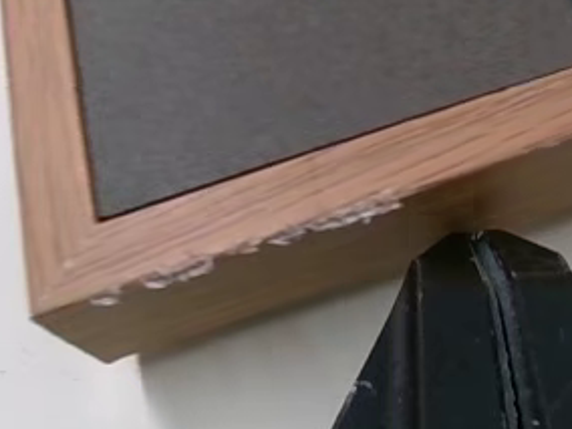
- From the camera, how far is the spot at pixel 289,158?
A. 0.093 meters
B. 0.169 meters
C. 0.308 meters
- A.
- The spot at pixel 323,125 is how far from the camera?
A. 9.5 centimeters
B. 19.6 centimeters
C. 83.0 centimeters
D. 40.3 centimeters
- A.
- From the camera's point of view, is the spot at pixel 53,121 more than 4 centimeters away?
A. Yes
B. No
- A.
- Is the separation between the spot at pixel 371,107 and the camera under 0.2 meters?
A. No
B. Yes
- B.
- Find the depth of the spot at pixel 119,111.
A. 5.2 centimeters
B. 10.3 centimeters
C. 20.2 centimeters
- B.
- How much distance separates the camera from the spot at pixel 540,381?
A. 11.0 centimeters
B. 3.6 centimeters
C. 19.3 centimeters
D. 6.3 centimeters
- D.
